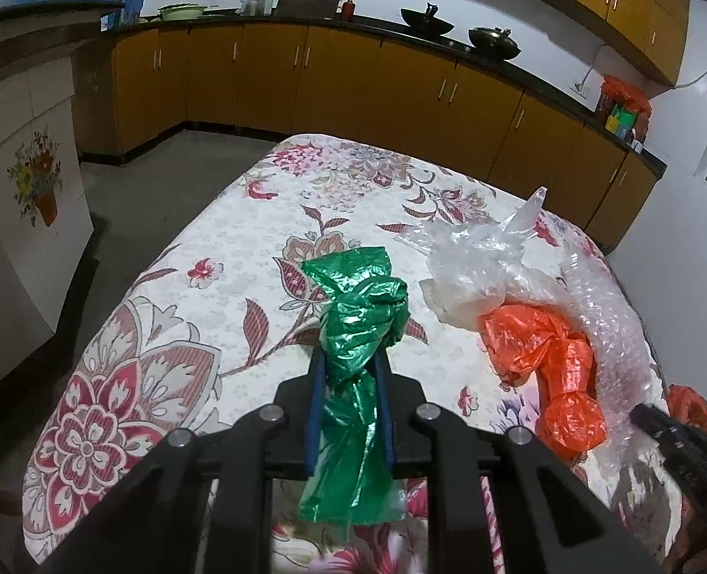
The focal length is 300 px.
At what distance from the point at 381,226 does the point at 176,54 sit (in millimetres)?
1808

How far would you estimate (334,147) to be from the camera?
0.390 meters

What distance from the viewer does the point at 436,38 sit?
120.8 cm

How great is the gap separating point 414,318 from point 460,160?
153.9 cm

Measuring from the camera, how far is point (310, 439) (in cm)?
6.9

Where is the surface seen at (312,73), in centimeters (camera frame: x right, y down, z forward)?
(-20.6, -109.2, 126.3)

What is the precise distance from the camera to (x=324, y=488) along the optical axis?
0.081m

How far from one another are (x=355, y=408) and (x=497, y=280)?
0.527 ft

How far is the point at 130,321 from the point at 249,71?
5.544 ft

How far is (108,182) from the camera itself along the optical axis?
1059 millimetres

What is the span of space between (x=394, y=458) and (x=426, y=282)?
0.621 feet

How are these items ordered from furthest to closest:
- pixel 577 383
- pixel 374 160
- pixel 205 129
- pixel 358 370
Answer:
pixel 205 129
pixel 374 160
pixel 577 383
pixel 358 370

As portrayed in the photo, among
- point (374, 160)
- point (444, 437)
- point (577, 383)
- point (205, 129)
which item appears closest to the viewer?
point (444, 437)

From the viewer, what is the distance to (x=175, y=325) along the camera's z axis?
0.532 feet

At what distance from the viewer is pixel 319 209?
281mm

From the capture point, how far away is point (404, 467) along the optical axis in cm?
6.2

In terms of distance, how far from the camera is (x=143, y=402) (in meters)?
0.124

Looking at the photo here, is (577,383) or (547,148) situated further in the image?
(547,148)

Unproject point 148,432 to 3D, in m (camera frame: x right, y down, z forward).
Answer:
(-0.103, 0.075, 0.115)

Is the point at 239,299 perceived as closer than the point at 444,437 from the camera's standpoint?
No

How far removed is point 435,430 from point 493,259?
0.189 meters

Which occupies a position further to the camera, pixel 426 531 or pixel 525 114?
pixel 525 114

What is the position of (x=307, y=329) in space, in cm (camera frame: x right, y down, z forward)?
(-2.8, 2.7, 18.5)
